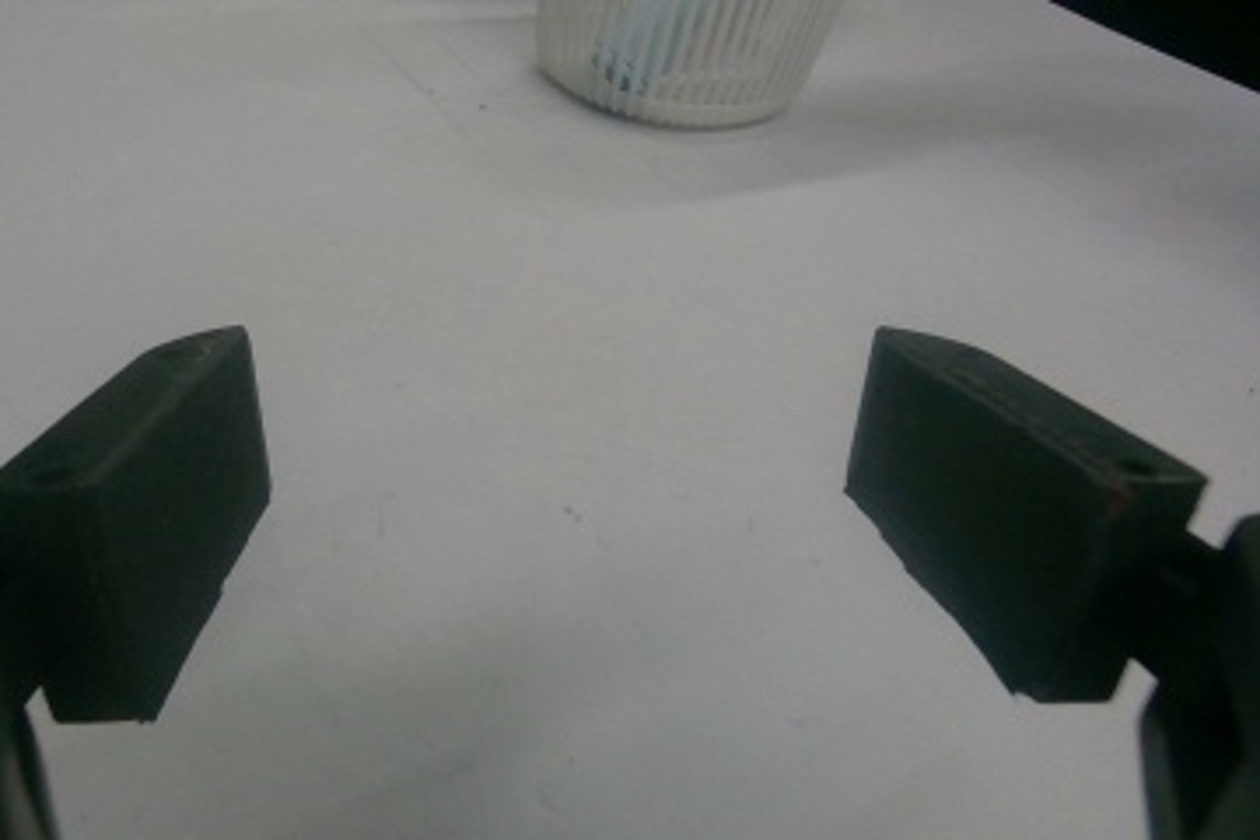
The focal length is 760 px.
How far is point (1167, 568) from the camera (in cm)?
6.7
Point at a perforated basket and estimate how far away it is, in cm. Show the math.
Location: (677, 61)
Edge pixels: (540, 63), (810, 63)
Size in the image = 810 - 540 = 270 px
True size ≈ 11.4 cm
Distance = focal length × true size / size in the image = 760 × 11.4 / 270 = 32.1 cm
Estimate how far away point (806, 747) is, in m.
0.143
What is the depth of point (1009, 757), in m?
0.148
